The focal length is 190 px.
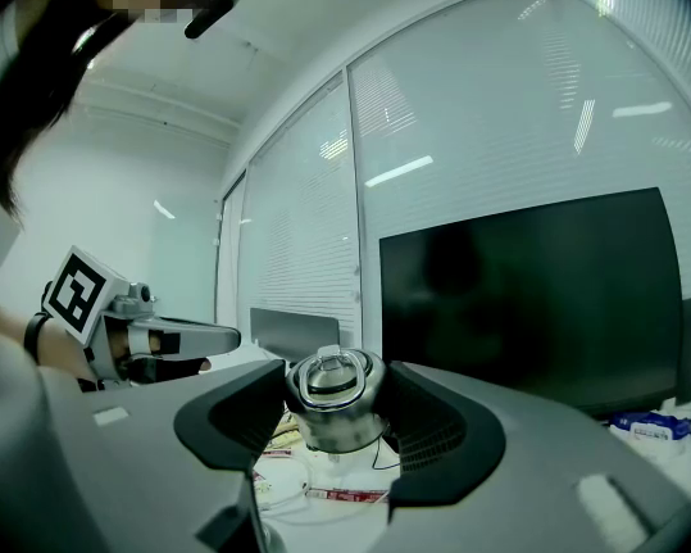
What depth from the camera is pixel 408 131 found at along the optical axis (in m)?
0.56

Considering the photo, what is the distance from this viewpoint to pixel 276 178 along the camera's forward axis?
46.35 inches

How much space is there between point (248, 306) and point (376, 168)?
4.077 ft

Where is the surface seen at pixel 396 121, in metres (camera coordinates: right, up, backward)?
(0.197, 0.578, -0.590)

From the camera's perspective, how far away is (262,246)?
121.7 centimetres

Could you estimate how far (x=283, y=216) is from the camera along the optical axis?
1053mm

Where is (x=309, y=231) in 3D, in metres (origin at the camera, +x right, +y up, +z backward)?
(-0.168, 0.211, -0.881)

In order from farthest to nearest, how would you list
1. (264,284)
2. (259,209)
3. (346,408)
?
(259,209) > (264,284) > (346,408)

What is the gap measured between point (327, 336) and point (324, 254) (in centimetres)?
33.2

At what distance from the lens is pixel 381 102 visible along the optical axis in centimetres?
63.6

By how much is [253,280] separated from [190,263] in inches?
55.04

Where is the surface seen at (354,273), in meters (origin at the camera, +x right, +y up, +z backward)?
(0.032, 0.009, -0.679)

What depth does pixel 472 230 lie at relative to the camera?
1.034 feet

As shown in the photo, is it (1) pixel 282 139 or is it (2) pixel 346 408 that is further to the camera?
(1) pixel 282 139

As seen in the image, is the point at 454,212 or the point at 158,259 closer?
the point at 454,212

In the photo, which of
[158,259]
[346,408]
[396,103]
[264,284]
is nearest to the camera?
[346,408]

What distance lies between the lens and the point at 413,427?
6.9 centimetres

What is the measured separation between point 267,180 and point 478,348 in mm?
1525

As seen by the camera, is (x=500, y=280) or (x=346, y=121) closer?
(x=500, y=280)

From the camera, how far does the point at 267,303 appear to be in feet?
3.68

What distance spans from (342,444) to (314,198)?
3.047ft

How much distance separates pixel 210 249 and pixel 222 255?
29.8 cm

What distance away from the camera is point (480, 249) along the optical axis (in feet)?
1.00
